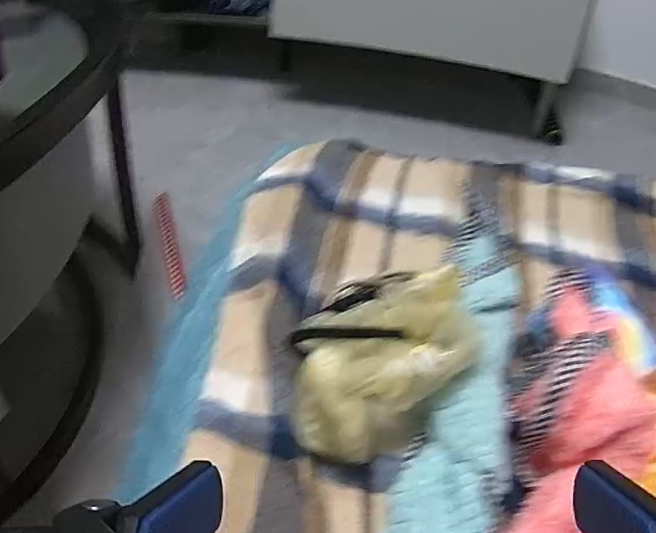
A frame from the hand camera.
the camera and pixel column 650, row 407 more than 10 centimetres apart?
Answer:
yes
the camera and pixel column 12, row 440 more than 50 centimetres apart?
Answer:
yes
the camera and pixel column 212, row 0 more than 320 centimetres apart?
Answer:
no
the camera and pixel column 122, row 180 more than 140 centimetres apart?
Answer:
no
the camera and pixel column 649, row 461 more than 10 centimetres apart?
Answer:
yes
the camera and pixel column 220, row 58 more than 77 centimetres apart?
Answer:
yes
